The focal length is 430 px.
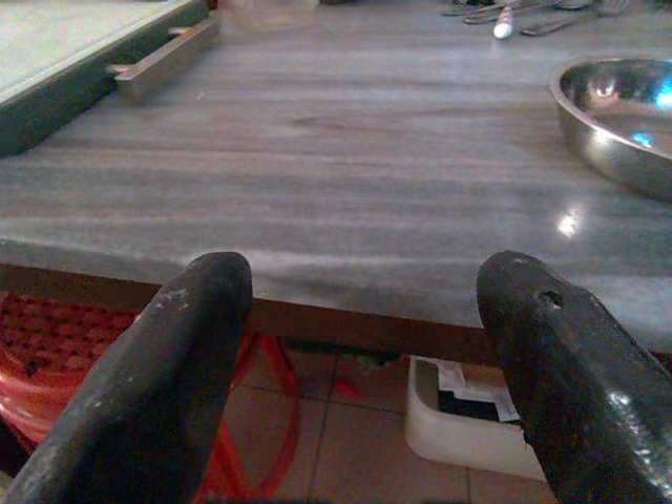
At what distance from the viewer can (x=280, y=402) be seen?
83.4 cm

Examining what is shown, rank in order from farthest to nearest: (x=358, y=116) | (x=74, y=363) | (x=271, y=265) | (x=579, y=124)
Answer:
(x=74, y=363)
(x=358, y=116)
(x=579, y=124)
(x=271, y=265)

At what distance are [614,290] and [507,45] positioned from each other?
251 millimetres

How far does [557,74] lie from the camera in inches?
8.45

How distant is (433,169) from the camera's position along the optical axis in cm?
19.2

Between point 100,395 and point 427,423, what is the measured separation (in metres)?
0.696

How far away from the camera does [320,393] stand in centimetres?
86.7

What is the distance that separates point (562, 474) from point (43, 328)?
1.579 feet

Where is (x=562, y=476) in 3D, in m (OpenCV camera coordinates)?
(0.034, 0.035, 0.066)

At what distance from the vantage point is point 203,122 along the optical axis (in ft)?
0.747

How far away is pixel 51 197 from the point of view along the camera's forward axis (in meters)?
0.178

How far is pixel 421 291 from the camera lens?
0.461 feet

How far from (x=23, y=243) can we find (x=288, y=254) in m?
0.101

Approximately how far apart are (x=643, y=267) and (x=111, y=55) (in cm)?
29.8

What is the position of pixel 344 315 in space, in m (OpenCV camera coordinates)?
(0.001, 0.022, 0.146)

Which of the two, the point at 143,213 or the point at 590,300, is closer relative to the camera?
the point at 590,300

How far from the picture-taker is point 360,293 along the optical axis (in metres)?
0.143

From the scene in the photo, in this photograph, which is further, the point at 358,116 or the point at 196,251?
the point at 358,116

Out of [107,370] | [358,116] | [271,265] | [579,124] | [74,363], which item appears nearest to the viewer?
[107,370]

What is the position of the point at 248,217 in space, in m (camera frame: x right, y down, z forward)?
(-0.036, -0.013, 0.168)

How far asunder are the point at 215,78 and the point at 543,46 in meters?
0.240

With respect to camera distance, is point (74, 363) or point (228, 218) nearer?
point (228, 218)

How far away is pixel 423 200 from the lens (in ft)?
0.575
